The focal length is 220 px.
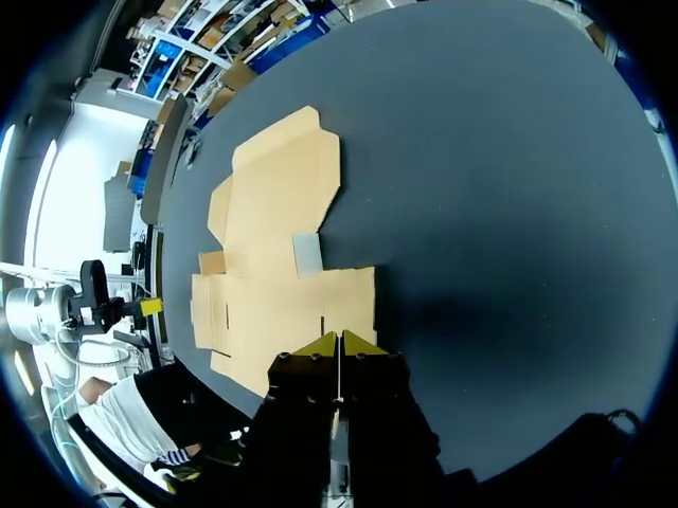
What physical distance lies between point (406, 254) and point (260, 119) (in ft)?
1.123

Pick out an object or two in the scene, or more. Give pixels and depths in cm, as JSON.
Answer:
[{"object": "box", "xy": [280, 265], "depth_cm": 25.5}]

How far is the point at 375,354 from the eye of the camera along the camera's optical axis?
8.4 centimetres

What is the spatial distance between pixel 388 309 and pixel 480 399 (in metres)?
0.119

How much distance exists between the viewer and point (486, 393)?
0.128m

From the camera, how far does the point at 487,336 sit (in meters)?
0.137

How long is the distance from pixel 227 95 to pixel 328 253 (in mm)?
2139

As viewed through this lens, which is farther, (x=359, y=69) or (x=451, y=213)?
(x=359, y=69)

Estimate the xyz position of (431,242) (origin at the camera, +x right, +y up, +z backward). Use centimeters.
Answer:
(7.2, 0.9, -16.9)

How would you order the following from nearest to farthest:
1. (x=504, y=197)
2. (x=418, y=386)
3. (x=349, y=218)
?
(x=504, y=197) → (x=418, y=386) → (x=349, y=218)

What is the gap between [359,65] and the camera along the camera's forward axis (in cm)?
22.1

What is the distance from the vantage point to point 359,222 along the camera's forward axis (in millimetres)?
204

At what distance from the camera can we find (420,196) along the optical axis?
6.93 inches

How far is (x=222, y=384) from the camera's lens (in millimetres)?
327

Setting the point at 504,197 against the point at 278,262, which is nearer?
the point at 504,197

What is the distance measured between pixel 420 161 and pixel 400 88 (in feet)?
0.331

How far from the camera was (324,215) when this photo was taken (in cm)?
22.3

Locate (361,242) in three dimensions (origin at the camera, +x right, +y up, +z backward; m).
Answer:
(0.018, 0.010, -0.202)
